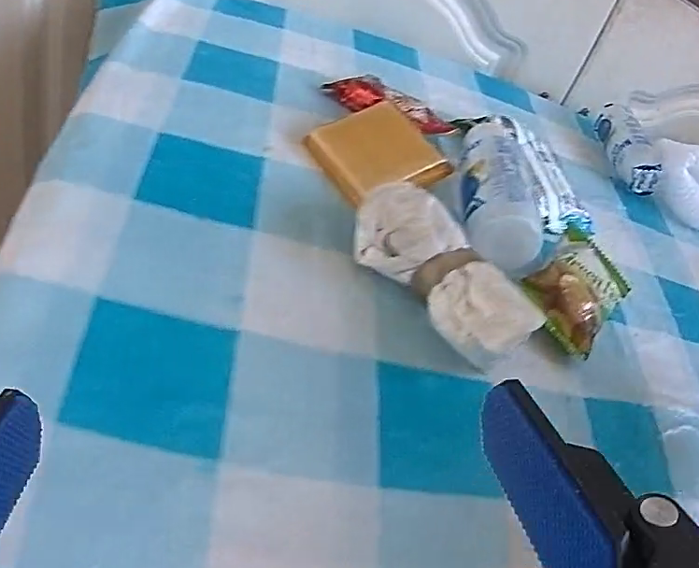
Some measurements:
Tell me the distance from the viewpoint to pixel column 549, row 441. In m, please.
0.094

Along the viewing direction, how far away is pixel column 95, row 430? In m, please.
0.170

Is pixel column 583, row 517 at a shallower depth than pixel column 516, row 424?
Yes.

hey which is further back, pixel column 171, row 196 or pixel column 263, row 499
pixel column 171, row 196

